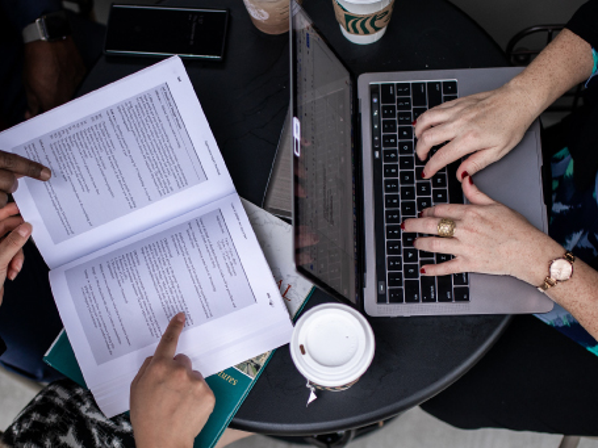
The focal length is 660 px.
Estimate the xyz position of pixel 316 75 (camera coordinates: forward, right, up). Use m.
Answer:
(1.01, 0.02, 0.23)

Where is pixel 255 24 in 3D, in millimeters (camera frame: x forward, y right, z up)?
(1176, -79, 358)

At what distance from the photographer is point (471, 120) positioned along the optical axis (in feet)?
3.53

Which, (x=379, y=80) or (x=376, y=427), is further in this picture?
(x=376, y=427)

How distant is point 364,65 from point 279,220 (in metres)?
0.33

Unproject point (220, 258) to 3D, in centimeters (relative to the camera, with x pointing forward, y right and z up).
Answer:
(102, -12, -5)

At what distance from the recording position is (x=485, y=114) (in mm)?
1079

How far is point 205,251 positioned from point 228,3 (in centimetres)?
50

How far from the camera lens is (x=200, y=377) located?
98cm

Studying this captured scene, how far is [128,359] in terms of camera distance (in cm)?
101

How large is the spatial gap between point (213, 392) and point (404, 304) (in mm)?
326

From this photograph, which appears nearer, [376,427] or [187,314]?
[187,314]

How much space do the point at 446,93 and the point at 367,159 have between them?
0.59 ft

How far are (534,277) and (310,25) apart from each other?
51cm

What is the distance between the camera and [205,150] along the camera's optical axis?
1051 millimetres

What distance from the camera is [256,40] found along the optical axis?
1.19m

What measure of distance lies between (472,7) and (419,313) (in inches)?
40.1

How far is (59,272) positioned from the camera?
1019mm

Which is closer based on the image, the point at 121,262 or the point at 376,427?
the point at 121,262

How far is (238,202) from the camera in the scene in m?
1.04

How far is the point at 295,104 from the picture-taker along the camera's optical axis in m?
0.92
